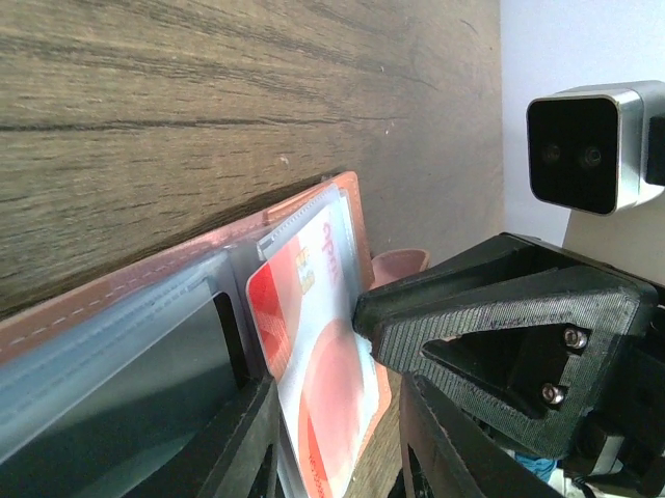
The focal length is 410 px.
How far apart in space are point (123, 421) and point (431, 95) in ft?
0.786

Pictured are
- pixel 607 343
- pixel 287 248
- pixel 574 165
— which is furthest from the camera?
pixel 574 165

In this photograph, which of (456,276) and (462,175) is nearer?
(456,276)

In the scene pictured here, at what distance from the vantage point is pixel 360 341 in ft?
0.489

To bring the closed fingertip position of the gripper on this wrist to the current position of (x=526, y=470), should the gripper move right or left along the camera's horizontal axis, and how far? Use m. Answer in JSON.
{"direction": "right", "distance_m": 0.025}

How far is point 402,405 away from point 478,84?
36.9 centimetres

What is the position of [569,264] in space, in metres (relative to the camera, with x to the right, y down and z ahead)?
(0.088, 0.004, 0.152)

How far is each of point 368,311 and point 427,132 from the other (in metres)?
0.142

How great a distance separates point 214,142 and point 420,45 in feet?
0.589

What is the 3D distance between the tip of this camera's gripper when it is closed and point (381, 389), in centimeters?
8.0

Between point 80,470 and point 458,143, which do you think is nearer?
point 80,470

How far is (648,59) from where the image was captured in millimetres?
487

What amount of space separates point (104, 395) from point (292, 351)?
47 mm

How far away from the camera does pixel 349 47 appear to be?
0.503 ft

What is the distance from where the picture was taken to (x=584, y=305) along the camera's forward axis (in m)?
0.124

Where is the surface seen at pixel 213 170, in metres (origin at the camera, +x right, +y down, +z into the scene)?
(-0.029, -0.019, 0.095)

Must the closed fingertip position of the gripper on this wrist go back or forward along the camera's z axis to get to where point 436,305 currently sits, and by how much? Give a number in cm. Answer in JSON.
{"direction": "forward", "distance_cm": 3.4}

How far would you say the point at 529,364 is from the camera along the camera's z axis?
0.142 m

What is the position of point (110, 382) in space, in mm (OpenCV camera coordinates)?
(-38, 22, 68)

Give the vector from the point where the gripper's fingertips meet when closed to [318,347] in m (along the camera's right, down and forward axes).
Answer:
(-0.006, -0.007, 0.023)

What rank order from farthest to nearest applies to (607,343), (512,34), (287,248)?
1. (512,34)
2. (607,343)
3. (287,248)

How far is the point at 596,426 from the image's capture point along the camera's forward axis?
0.132 meters

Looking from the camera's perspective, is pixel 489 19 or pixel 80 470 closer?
pixel 80 470

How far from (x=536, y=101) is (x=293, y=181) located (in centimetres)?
10.3

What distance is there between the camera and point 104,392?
0.218 feet

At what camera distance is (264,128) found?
11.1 cm

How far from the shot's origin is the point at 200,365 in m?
0.084
